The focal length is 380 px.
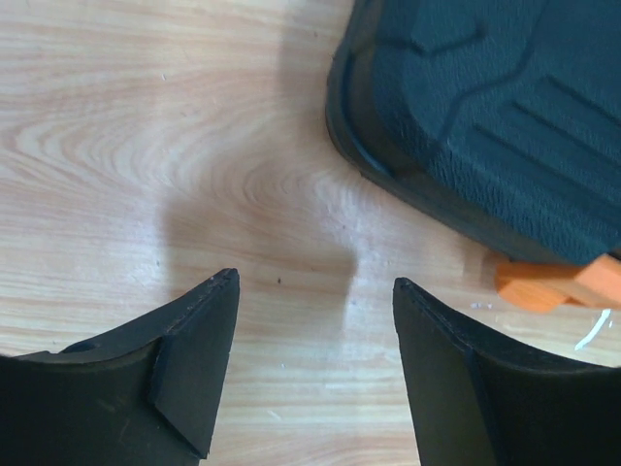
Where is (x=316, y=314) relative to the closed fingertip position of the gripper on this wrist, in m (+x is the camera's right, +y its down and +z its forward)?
(0.001, 0.017, 0.026)

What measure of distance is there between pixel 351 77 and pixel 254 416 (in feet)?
0.494

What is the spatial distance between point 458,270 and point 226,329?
0.390 ft

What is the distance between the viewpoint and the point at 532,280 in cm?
15.8

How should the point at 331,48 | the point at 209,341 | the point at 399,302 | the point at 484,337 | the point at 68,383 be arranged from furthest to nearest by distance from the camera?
1. the point at 331,48
2. the point at 399,302
3. the point at 209,341
4. the point at 484,337
5. the point at 68,383

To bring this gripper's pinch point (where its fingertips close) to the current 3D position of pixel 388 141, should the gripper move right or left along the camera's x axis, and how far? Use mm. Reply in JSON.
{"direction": "right", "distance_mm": 22}

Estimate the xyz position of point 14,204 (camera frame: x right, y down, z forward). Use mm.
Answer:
(-116, -12, 143)

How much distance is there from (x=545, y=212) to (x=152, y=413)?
0.118 meters

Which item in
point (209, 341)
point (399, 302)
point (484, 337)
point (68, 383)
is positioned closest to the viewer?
point (68, 383)

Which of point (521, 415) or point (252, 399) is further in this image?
point (252, 399)

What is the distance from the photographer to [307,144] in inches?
6.48

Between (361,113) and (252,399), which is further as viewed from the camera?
(252,399)

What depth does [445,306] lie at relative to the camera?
11.0cm

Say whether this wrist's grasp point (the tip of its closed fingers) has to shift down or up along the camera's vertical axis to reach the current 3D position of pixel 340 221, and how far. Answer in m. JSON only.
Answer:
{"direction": "up", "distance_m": 0.025}

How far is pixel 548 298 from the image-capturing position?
6.52 inches

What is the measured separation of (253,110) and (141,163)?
1.99 inches

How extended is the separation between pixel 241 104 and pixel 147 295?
0.291ft

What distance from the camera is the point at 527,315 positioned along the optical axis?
20.2 centimetres

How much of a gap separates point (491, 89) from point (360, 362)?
0.131m

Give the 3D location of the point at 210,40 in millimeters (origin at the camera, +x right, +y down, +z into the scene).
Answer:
(-43, -79, 151)

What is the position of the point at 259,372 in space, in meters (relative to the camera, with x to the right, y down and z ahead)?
(-0.026, 0.062, 0.173)

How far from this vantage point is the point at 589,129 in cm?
11.6

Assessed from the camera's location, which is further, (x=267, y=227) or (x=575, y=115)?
(x=267, y=227)

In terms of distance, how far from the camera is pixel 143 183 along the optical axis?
0.152 m

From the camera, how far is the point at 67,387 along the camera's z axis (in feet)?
0.159

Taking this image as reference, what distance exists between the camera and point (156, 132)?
15.1cm

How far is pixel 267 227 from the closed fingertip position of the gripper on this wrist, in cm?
3.4
